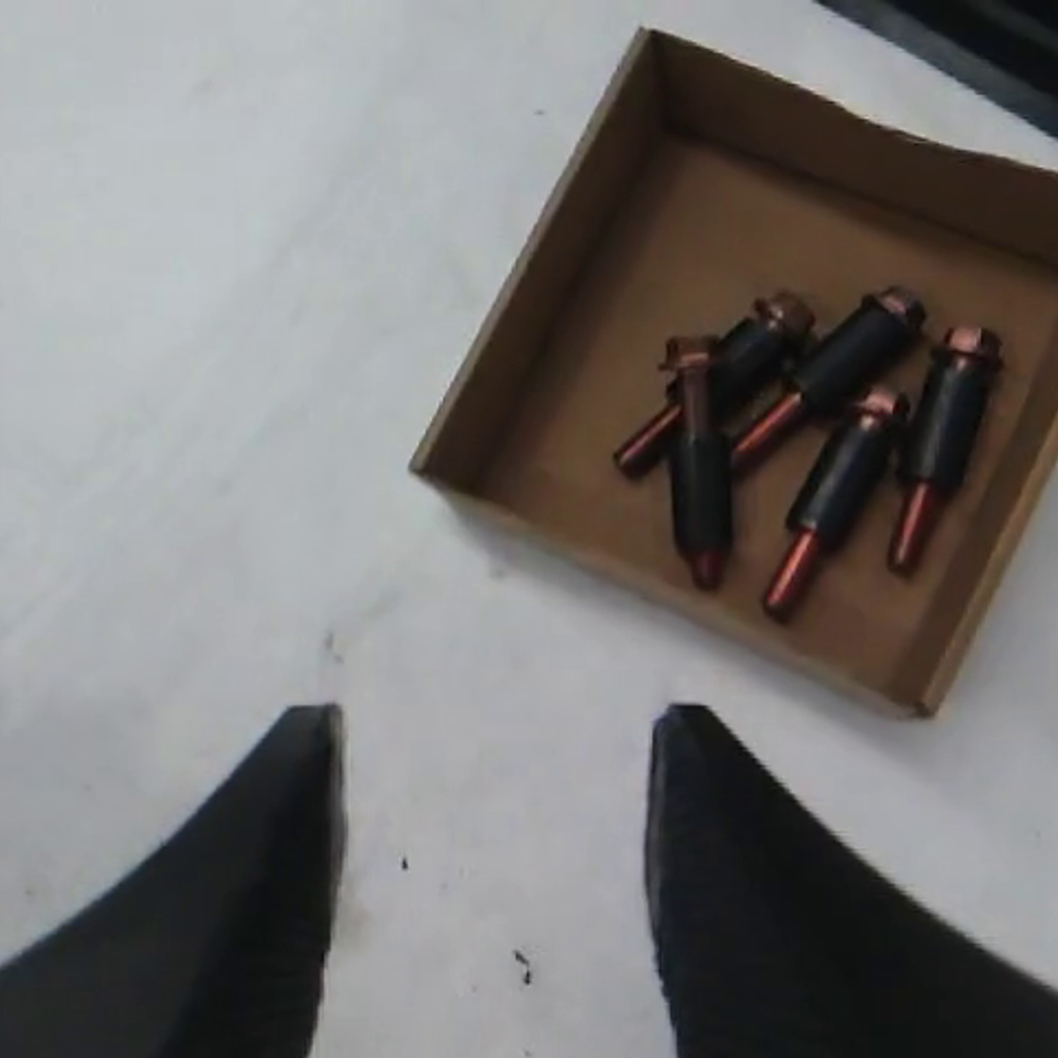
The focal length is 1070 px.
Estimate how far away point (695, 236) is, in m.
0.341
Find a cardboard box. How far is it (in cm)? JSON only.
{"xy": [717, 186], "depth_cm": 34.3}
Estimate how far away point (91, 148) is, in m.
0.395
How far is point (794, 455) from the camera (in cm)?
32.2
